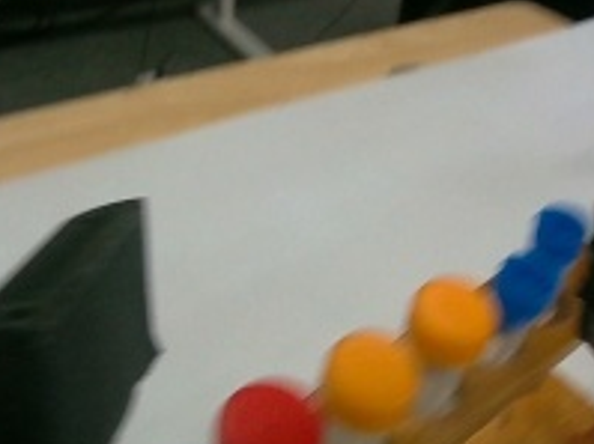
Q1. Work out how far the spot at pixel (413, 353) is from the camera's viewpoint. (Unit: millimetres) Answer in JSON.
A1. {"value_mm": 160}

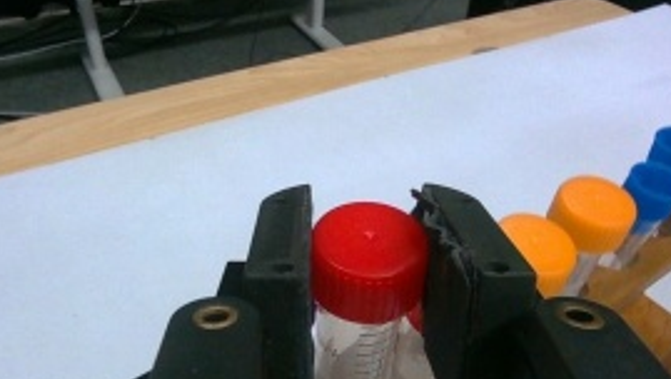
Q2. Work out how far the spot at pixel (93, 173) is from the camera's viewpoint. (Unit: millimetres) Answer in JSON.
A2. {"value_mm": 335}

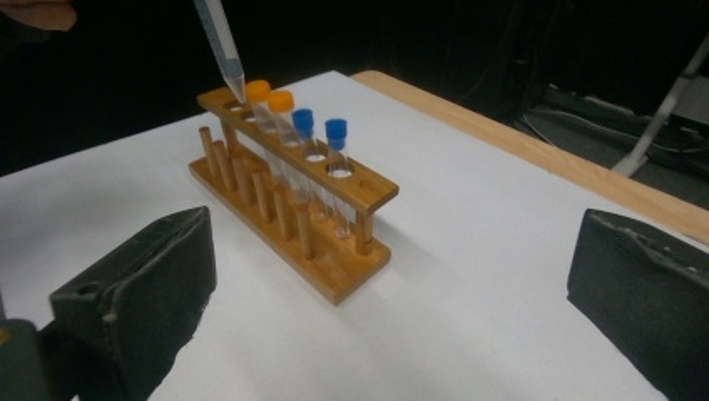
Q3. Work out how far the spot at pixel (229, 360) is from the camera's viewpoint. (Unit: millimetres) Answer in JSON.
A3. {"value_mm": 253}

